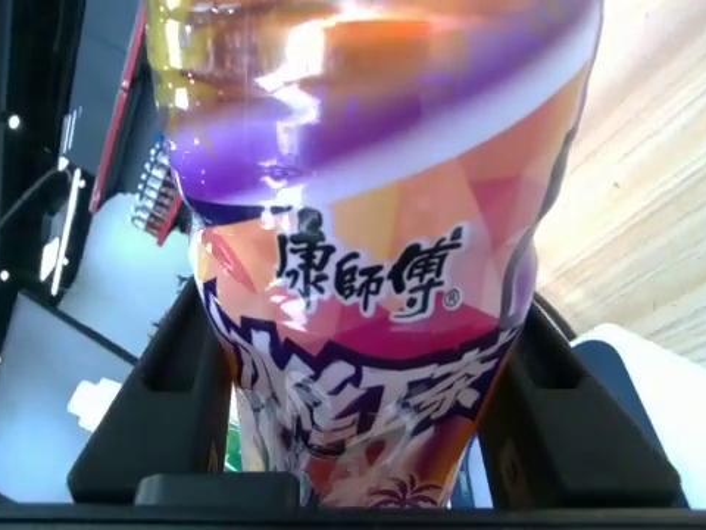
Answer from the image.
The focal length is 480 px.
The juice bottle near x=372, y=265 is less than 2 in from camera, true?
no
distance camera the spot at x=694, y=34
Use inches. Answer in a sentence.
The spot at x=694, y=34 lies at roughly 12.2 in from the camera.
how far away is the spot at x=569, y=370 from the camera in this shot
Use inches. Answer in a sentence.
Looking through the camera, the spot at x=569, y=370 is about 3.4 in away.
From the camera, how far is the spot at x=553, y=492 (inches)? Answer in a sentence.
The camera is separated from the spot at x=553, y=492 by 2.7 in.
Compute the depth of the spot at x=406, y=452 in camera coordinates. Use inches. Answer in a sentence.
From the look of it, the spot at x=406, y=452 is 3.4 in from the camera.
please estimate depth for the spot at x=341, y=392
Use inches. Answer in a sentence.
Measured from the camera, the spot at x=341, y=392 is 2.9 in away.
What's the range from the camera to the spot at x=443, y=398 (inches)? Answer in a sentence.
The photo places the spot at x=443, y=398 at a depth of 3.1 in.
